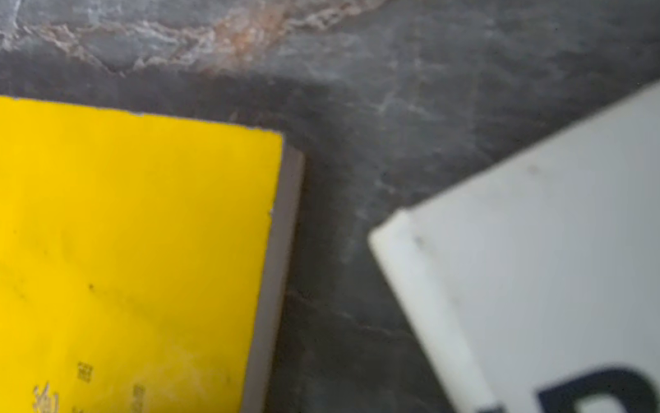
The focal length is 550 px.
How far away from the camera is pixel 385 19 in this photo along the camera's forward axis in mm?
107

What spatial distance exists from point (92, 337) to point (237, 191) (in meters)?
0.037

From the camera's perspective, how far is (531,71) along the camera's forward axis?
0.335 ft

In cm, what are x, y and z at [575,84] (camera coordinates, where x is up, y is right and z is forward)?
(1.8, 3.6, 10.1)

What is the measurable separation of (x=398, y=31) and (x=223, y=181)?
4.2cm

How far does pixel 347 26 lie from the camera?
0.355ft

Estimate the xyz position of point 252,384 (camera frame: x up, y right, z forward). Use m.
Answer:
(-0.027, -0.013, 0.090)

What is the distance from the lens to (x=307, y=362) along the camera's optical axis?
0.105m

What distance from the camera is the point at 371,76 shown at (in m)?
0.107

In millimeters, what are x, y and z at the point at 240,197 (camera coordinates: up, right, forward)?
(1, -14, 86)

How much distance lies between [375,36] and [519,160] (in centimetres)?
4.8

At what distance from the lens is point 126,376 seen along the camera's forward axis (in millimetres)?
89

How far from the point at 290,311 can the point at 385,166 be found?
0.099 feet

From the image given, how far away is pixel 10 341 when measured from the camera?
0.095m

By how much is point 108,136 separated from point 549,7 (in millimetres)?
75

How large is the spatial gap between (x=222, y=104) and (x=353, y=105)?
0.085 feet

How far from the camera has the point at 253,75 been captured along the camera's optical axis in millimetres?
111

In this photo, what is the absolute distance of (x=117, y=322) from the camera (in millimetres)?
90
